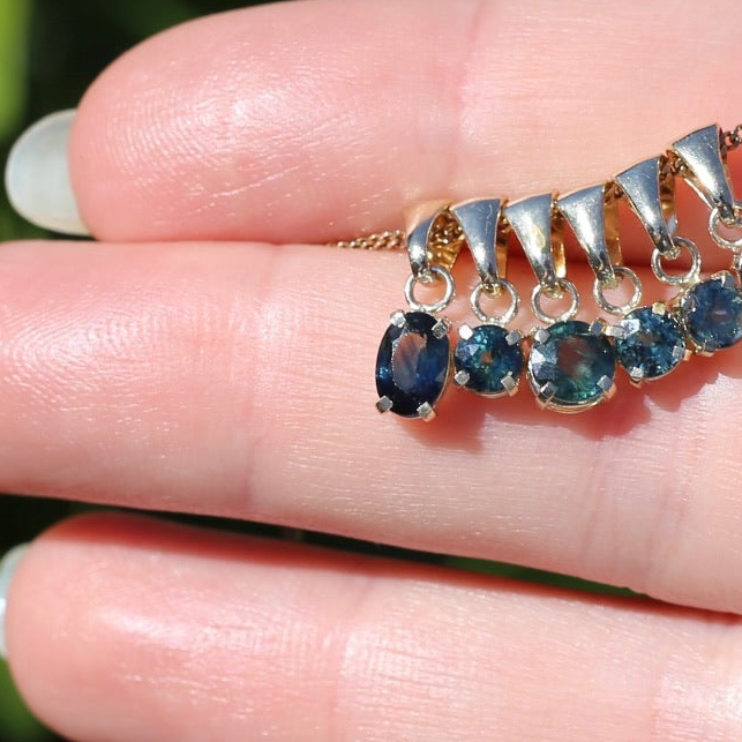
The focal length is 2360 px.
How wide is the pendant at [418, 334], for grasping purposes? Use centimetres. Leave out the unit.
0.4
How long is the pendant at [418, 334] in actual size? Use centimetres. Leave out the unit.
1.3
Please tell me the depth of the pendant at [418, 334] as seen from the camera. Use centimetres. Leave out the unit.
14.9
